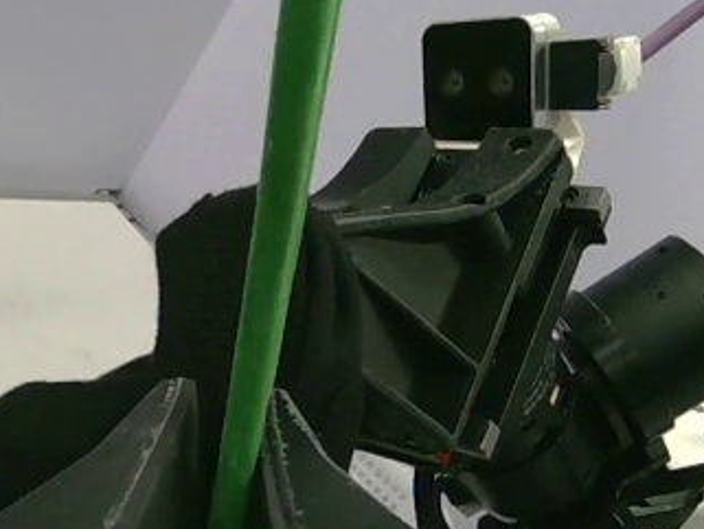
Prompt: Between the point at (360, 325) and the green bar at (290, 207), what's the distance? Roughly is fine. Reply in plain English.
Response: About 0.10 meters, straight-line.

Prompt: distance from the point at (560, 343) to the point at (402, 257)? Roughly is fine. Reply in plain English.
Response: Around 0.11 meters.

Prompt: From where this photo was taken, how far away is the green bar at (290, 207)? Roughly is fine. Reply in plain English.
Response: Approximately 0.10 meters.

Prompt: dist the point at (542, 271) to the point at (415, 176)? Roughly is fine. Reply in plain English.
Response: Approximately 0.05 meters.

